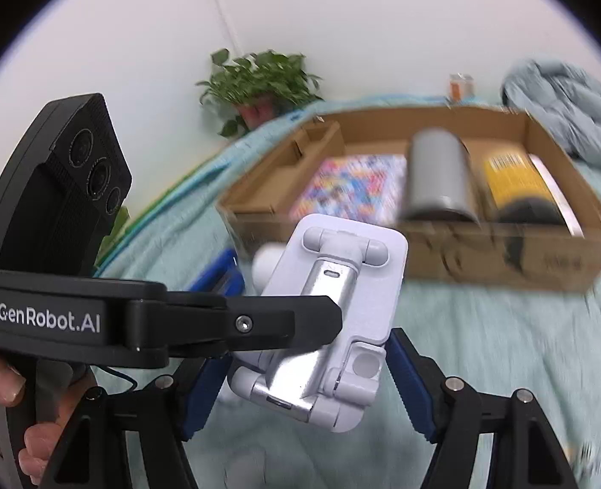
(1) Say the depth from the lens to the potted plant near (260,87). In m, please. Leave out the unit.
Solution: 0.758
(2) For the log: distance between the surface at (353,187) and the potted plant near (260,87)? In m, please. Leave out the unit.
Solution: 0.666
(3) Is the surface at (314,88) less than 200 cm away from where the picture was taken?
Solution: Yes
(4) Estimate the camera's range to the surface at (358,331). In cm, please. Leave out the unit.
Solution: 10.9
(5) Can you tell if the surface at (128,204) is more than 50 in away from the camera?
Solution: No
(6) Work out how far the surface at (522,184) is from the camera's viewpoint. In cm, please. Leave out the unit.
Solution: 15.3
